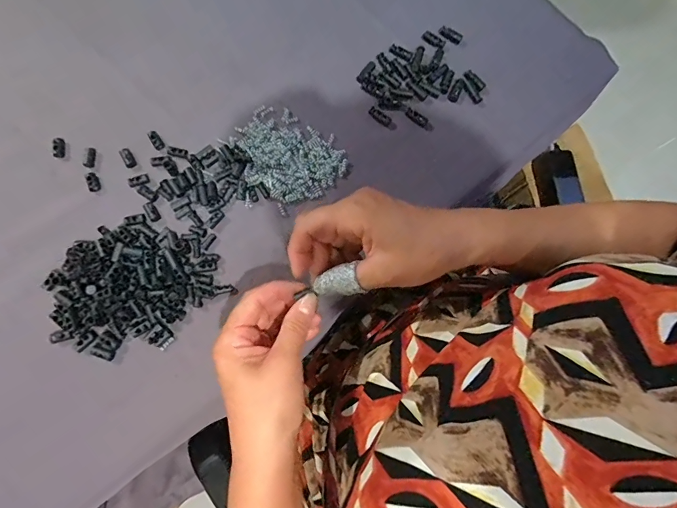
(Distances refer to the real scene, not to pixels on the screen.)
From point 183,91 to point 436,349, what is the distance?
0.359 meters

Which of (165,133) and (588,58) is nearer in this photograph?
(165,133)

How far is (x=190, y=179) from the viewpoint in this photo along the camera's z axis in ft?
1.230

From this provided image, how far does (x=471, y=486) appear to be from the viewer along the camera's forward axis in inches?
7.61

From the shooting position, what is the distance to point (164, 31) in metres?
0.424

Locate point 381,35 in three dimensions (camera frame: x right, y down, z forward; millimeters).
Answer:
(47, -241, 423)

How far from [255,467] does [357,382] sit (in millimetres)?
102

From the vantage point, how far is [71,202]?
37.1 centimetres

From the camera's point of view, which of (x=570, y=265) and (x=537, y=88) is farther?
(x=537, y=88)

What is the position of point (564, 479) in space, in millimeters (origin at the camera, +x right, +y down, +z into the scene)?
(106, 106, 181)

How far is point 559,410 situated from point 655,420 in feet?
0.127

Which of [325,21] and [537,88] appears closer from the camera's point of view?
[325,21]

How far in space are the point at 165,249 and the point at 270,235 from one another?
0.095 metres

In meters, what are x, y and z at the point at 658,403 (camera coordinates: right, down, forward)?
(0.145, 0.067, 0.173)

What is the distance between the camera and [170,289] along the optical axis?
0.346 meters

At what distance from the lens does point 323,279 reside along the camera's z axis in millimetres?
292

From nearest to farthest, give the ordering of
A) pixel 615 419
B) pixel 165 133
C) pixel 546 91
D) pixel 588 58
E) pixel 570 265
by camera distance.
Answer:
1. pixel 615 419
2. pixel 570 265
3. pixel 165 133
4. pixel 588 58
5. pixel 546 91

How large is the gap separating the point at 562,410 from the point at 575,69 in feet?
1.535

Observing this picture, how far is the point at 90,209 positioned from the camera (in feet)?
1.213

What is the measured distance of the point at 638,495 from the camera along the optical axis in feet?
0.524

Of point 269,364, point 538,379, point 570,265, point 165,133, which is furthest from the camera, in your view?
point 165,133

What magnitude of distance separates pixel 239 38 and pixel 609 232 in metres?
0.413

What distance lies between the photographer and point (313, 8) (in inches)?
17.04
